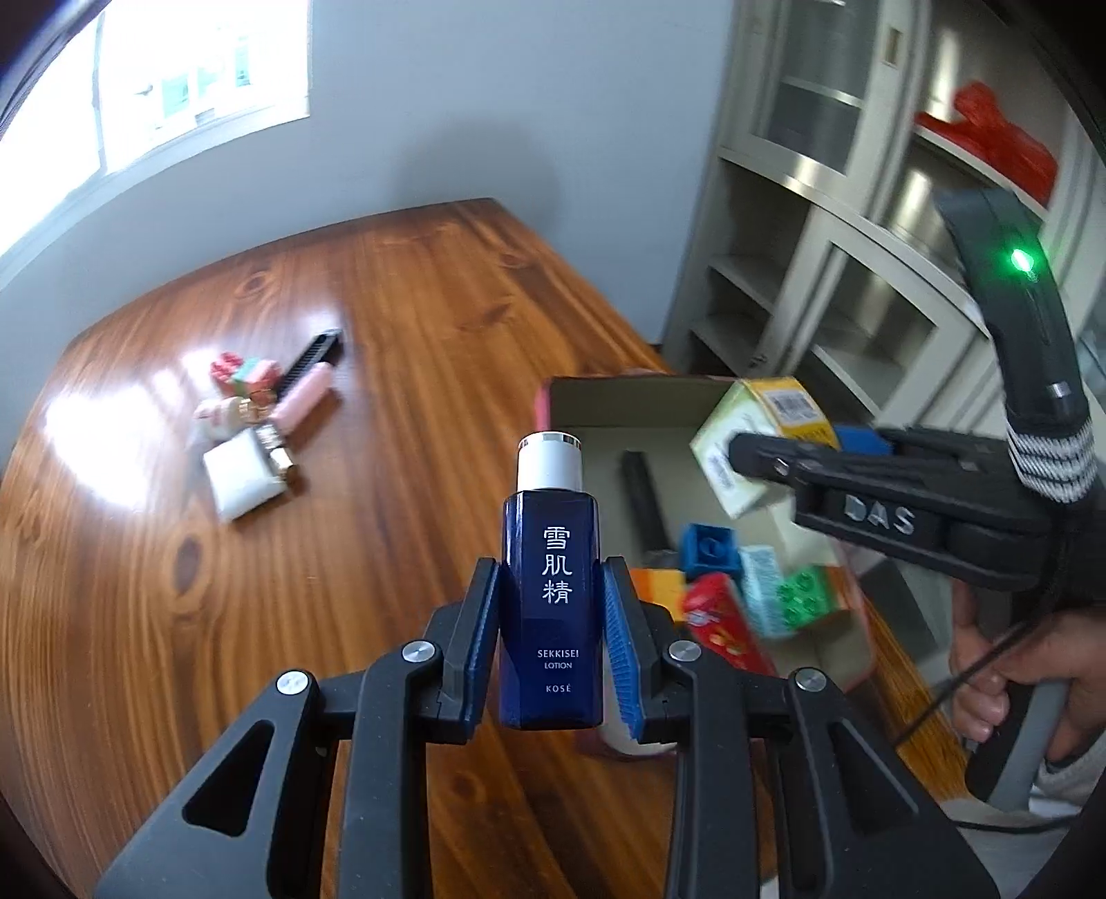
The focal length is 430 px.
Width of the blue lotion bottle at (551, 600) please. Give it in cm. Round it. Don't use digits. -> three centimetres
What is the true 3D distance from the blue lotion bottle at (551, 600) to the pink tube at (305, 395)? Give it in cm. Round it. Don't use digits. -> thirty centimetres
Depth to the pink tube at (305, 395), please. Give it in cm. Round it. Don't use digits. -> thirty-one centimetres
